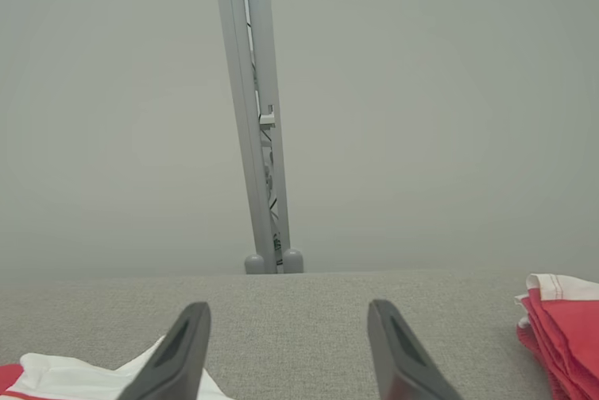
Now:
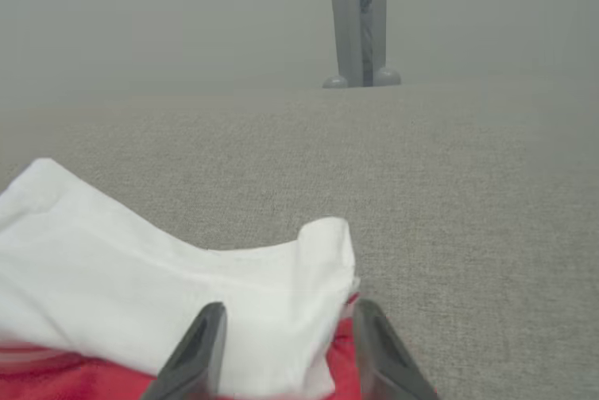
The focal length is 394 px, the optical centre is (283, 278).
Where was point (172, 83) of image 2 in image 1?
[121, 255]
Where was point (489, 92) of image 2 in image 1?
[344, 283]
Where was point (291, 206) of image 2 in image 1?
[220, 361]
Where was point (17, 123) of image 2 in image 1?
out of view
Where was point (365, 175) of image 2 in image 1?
[266, 340]
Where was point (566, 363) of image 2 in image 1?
out of view
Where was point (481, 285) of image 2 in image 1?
out of view
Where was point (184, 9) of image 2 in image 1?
[137, 206]
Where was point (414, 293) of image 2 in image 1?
out of view
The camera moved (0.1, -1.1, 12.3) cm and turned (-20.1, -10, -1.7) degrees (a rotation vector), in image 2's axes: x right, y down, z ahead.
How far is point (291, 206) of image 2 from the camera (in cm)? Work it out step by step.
Same point in image 1: (220, 361)
Lens distortion: small
Corrected for the turn = (220, 361) rotated by (20.1, 10, 1.7) degrees = (290, 220)
Parallax in y = 220 - 206 = 14 px
Pixels from centre = 220 - 278 = -58 px
Depth = (focal length × move down - pixels from centre × move ahead) / parallax = (394 × (-1.1) - (-58) × 12.3) / 14 = (-433.4 - (-713.4)) / 14 = 280 / 14 = 20.0 cm
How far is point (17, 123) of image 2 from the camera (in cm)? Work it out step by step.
Same point in image 1: out of view, so can't triangulate
Depth ≈ 36.7 cm
